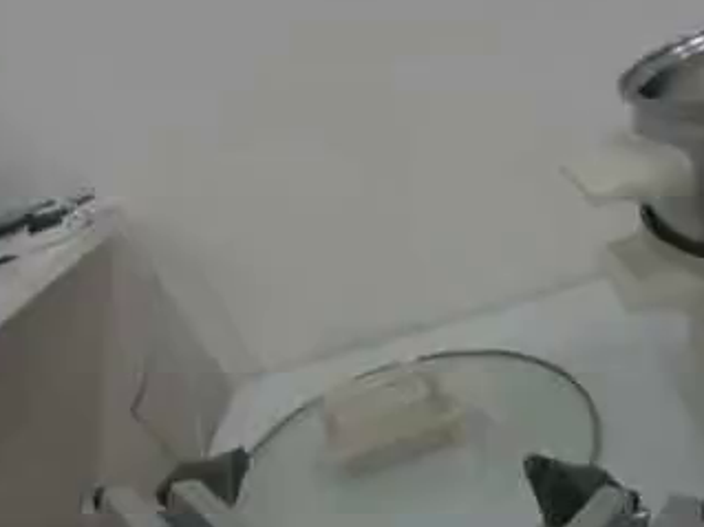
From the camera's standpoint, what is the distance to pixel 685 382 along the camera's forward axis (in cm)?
49.7

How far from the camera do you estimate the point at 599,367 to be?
1.815 feet

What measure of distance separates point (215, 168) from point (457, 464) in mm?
362

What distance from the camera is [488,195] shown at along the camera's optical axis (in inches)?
26.83

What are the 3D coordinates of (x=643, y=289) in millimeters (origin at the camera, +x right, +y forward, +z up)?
(143, 356, -13)

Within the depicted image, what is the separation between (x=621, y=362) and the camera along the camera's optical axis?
550mm

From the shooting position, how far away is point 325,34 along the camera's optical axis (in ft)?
2.120

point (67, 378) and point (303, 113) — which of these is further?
point (67, 378)

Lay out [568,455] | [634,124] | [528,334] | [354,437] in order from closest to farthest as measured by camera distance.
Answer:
[634,124]
[568,455]
[354,437]
[528,334]

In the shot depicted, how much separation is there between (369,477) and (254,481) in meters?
0.105

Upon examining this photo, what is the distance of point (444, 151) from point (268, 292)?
22.4 centimetres

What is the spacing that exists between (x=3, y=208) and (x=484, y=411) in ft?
1.666

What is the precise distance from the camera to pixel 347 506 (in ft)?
1.671

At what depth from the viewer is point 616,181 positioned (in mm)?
328

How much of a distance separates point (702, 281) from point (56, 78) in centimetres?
58.4

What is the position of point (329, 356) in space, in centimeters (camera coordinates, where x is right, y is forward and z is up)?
(-2.3, 75.1, -9.6)

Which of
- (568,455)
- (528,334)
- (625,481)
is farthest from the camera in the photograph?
(528,334)

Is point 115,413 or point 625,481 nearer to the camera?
point 625,481

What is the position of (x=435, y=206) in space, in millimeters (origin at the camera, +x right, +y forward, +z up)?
(79, 690, 54)

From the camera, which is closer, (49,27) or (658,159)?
(658,159)

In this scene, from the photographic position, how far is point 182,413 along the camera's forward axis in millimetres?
787

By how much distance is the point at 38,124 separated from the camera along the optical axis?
2.280ft

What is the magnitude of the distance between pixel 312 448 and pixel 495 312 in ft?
0.757
